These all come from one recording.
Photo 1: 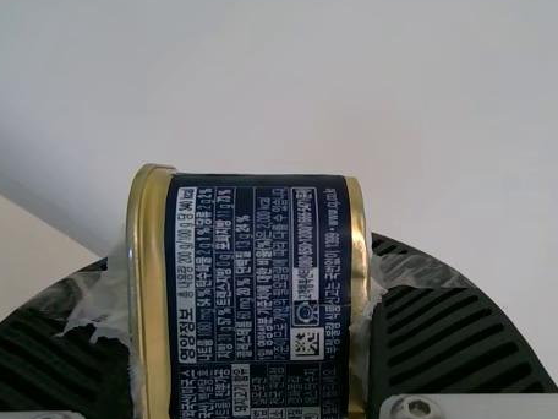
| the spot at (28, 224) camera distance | 498 mm. |
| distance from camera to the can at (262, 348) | 98 mm. |
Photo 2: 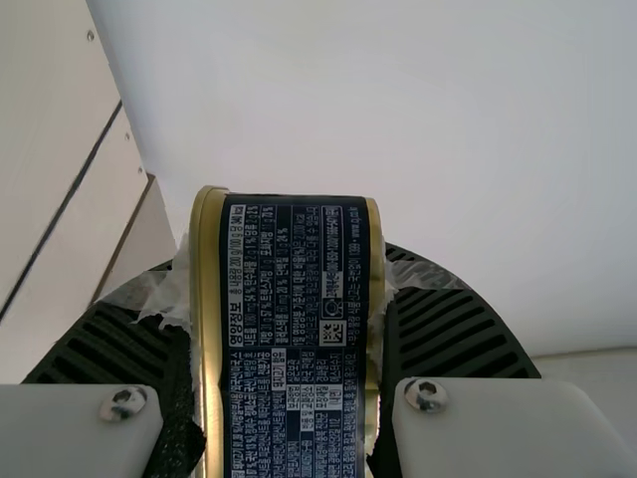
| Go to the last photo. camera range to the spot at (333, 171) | 719 mm. |
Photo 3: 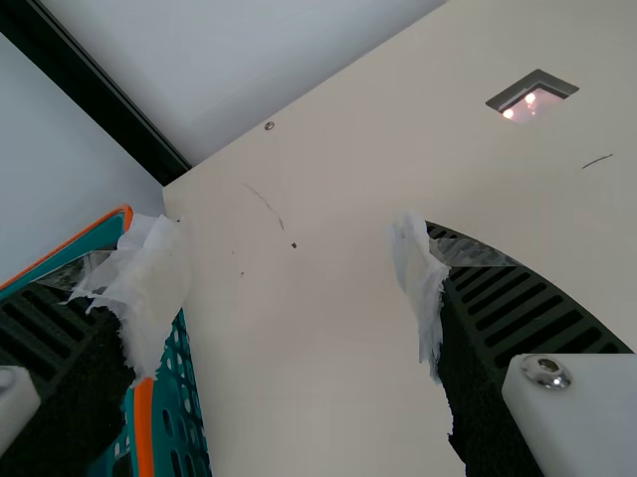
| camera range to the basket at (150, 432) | 244 mm. |
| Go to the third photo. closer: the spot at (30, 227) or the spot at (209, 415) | The spot at (209, 415). |
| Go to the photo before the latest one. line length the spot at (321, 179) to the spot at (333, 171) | 27 mm. |
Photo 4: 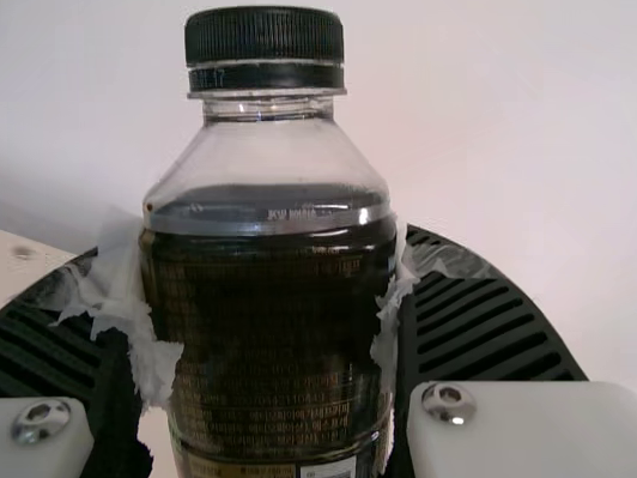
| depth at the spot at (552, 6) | 442 mm. |
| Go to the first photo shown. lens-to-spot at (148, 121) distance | 534 mm. |
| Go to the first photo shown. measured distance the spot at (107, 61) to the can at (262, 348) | 457 mm. |
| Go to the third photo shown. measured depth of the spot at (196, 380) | 335 mm. |
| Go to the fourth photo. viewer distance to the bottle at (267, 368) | 95 mm. |
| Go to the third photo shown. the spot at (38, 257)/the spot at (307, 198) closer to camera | The spot at (307, 198). |
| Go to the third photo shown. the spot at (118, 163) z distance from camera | 536 mm. |
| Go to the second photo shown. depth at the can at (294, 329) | 96 mm. |
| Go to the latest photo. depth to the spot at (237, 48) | 94 mm. |
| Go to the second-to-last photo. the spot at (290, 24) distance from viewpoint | 512 mm. |
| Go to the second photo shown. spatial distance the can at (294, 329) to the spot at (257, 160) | 648 mm. |
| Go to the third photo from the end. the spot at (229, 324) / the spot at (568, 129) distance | 685 mm. |
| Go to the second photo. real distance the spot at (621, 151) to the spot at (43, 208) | 889 mm. |
